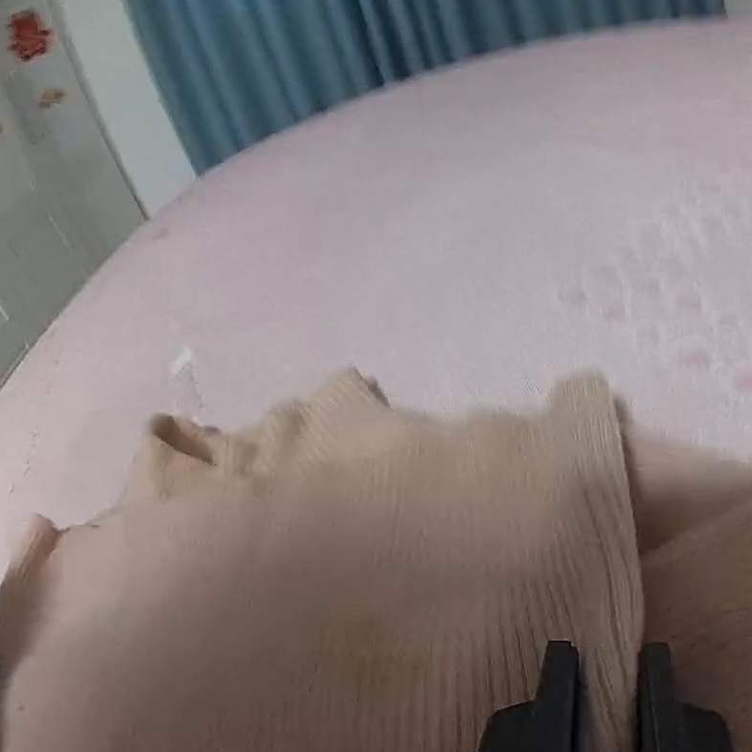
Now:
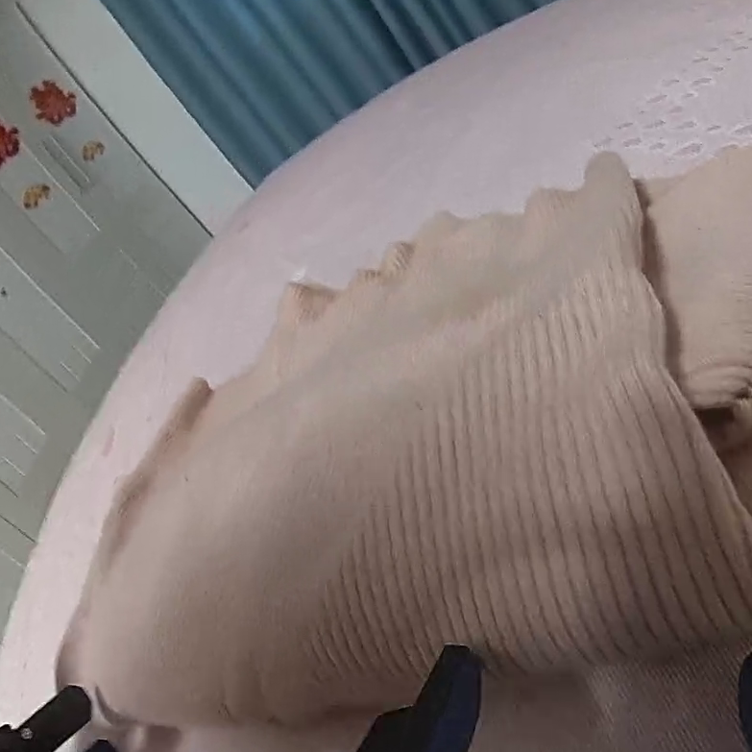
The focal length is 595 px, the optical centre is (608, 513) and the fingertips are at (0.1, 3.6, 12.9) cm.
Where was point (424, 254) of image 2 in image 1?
[313, 457]
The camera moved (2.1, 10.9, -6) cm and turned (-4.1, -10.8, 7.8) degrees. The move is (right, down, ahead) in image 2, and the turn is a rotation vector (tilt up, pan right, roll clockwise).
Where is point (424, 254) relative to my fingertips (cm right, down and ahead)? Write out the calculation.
Same point in image 1: (313, 457)
Lens distortion: too large to triangulate
Estimated depth ≈ 27.7 cm
Right of the camera ≈ -9.6 cm
Down from the camera ≈ -13.5 cm
From the fingertips = (right, down, depth) − fingertips = (-9.6, -13.5, 27.7) − (0.1, 3.6, 12.9) = (-9.7, -17.1, 14.8) cm
Would the fingertips close on that exact spot? no
